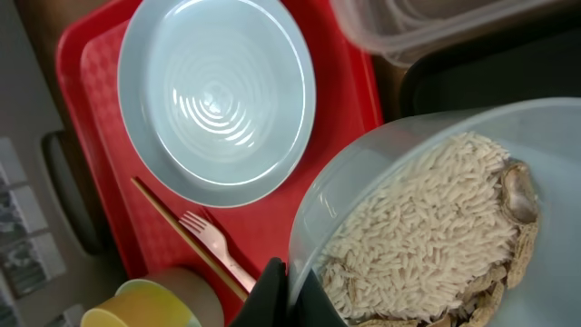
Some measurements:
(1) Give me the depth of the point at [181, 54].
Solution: 25.3 cm.
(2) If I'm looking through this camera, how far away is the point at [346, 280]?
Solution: 9.9 cm.
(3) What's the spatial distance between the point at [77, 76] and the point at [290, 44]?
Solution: 24.2 cm.
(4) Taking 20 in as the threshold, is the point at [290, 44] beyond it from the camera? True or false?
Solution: False.
